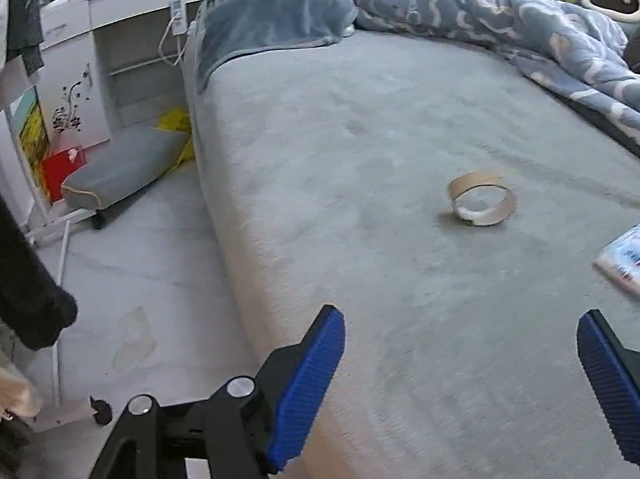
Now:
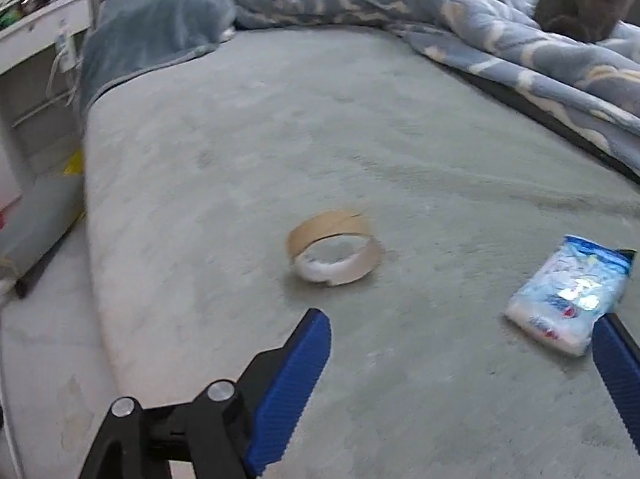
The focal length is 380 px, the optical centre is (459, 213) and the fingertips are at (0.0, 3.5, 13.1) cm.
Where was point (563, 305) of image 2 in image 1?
[637, 259]
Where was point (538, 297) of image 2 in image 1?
[620, 251]
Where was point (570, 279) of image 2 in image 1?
out of view
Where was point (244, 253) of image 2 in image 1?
[401, 195]
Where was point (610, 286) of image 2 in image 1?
out of view
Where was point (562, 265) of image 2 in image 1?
[637, 235]
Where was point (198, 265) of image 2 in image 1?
[361, 198]
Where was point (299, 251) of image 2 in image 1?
[459, 194]
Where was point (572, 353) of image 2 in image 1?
[639, 294]
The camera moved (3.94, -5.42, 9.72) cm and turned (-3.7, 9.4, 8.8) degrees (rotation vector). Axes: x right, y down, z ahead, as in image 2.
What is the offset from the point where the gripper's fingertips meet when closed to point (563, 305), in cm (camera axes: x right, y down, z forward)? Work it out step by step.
Same point in image 1: (637, 259)
Lens distortion: noticeable, but triangulation still works here
Corrected for the turn = (637, 259) rotated by (3.7, -9.4, -8.8) degrees = (568, 211)
Parallax in y = 211 - 305 = -94 px
Pixels from centre = 211 - 213 = -2 px
Depth = (focal length * move down - pixels from centre * move ahead) / parallax = (380 * (-5.42) - (-2) * 9.72) / (-94) = (-2059.6 - (-19.44)) / (-94) = -2040.16 / (-94) = 21.7 cm
Right of the camera ≈ 6.3 cm
Down from the camera ≈ 5.5 cm
From the fingertips = (right, down, depth) - fingertips = (6.3, 5.5, 21.7) - (0.0, 3.5, 13.1) = (6.3, 2.0, 8.6) cm
Is that point where the fingertips would close? no
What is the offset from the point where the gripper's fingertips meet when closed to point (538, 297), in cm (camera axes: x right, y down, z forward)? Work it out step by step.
Same point in image 1: (620, 251)
Lens distortion: small
Corrected for the turn = (620, 251) rotated by (3.7, -9.4, -8.8) degrees = (552, 206)
Parallax in y = 206 - 297 = -91 px
Pixels from centre = 206 - 213 = -7 px
Depth = (focal length * move down - pixels from centre * move ahead) / parallax = (380 * (-5.42) - (-7) * 9.72) / (-91) = (-2059.6 - (-68.04)) / (-91) = -1991.56 / (-91) = 21.9 cm
Right of the camera ≈ 4.7 cm
Down from the camera ≈ 5.0 cm
From the fingertips = (right, down, depth) - fingertips = (4.7, 5.0, 21.9) - (0.0, 3.5, 13.1) = (4.7, 1.5, 8.8) cm
Is that point where the fingertips would close? no
